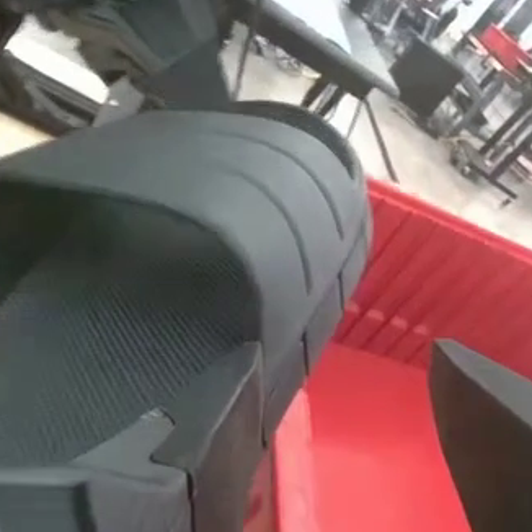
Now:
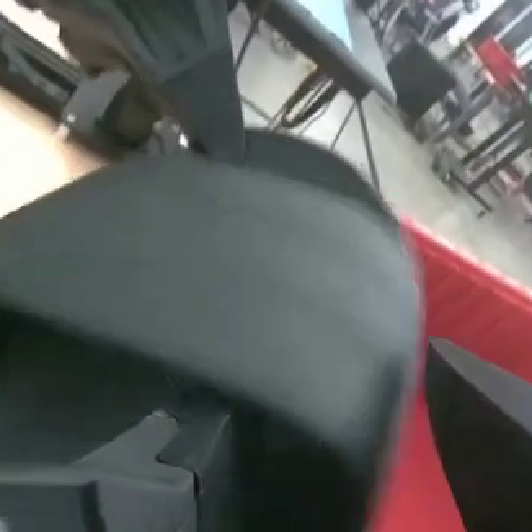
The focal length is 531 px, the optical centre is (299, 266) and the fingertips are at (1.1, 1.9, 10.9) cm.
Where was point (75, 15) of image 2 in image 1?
[87, 28]
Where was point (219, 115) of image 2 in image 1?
[210, 93]
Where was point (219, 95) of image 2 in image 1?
[207, 76]
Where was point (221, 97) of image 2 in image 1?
[209, 77]
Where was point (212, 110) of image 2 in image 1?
[204, 89]
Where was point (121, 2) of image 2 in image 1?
[122, 11]
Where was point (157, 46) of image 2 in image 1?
[154, 44]
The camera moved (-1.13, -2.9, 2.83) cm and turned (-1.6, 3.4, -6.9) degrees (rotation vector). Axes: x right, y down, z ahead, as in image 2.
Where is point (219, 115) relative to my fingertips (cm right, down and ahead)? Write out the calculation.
In image 1: (210, 93)
Lens distortion: small
Without the rotation = (210, 93) rotated by (1.6, -3.4, 6.9) degrees = (199, 63)
Shift in y = 63 − 115 = -52 px
Pixels from centre = 63 − 266 = -203 px
Depth = (focal length × move down − pixels from centre × move ahead) ÷ shift = (531 × (-2.9) − (-203) × 2.83) ÷ (-52) = (-1539.9 − (-574.49)) ÷ (-52) = -965.41 ÷ (-52) = 18.6 cm
Right of the camera = (x − centre x) × depth ÷ focal length = (219 − 299) × 18.6 ÷ 531 = -2.8 cm
Down from the camera = (y − centre y) × depth ÷ focal length = (115 − 266) × 18.6 ÷ 531 = -5.3 cm
From the fingertips = (right, down, depth) − fingertips = (-2.8, -5.3, 18.6) − (1.1, 1.9, 10.9) = (-3.9, -7.2, 7.7) cm
Would the fingertips close on that exact spot? no
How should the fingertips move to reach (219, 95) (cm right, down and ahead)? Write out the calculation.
In image 1: (207, 76)
Lens distortion: small
Without the rotation = (207, 76) rotated by (1.6, -3.4, 6.9) degrees = (198, 45)
Shift in y = 45 − 95 = -50 px
Pixels from centre = 45 − 266 = -221 px
Depth = (focal length × move down − pixels from centre × move ahead) ÷ shift = (531 × (-2.9) − (-221) × 2.83) ÷ (-50) = (-1539.9 − (-625.43)) ÷ (-50) = -914.47 ÷ (-50) = 18.3 cm
Right of the camera = (x − centre x) × depth ÷ focal length = (219 − 299) × 18.3 ÷ 531 = -2.8 cm
Down from the camera = (y − centre y) × depth ÷ focal length = (95 − 266) × 18.3 ÷ 531 = -5.9 cm
From the fingertips = (right, down, depth) − fingertips = (-2.8, -5.9, 18.3) − (1.1, 1.9, 10.9) = (-3.9, -7.8, 7.4) cm
Would the fingertips close on that exact spot? no
